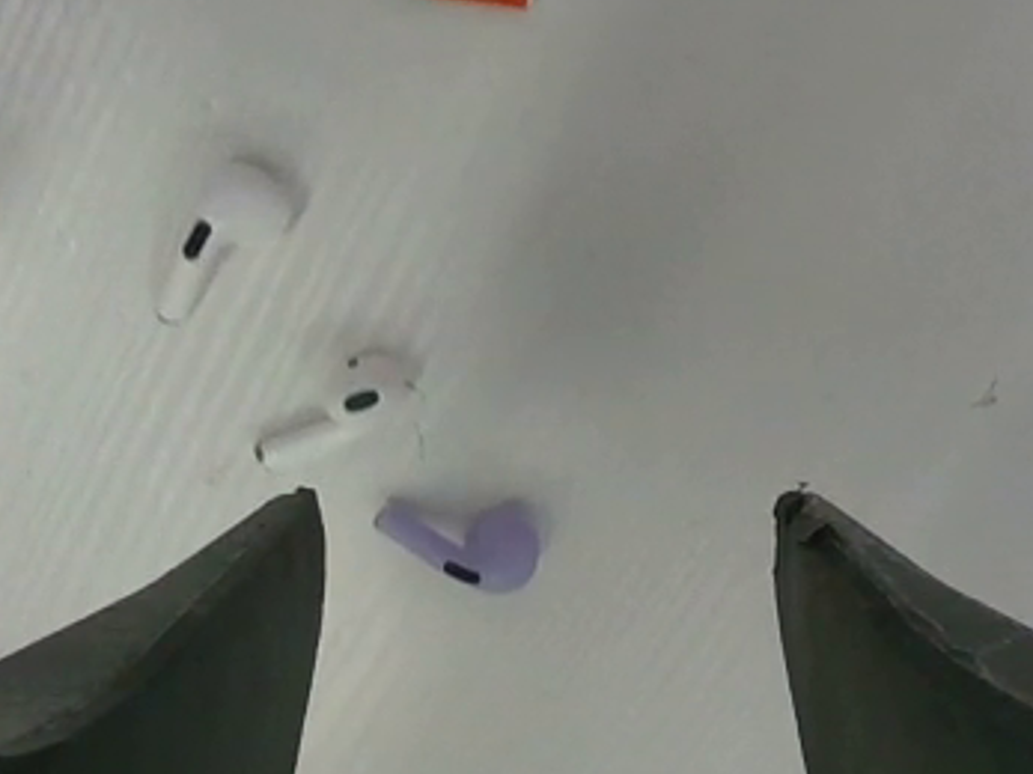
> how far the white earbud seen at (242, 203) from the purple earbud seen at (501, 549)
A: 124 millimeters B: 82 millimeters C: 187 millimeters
B
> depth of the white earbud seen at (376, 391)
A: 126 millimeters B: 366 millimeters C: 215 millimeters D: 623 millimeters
C
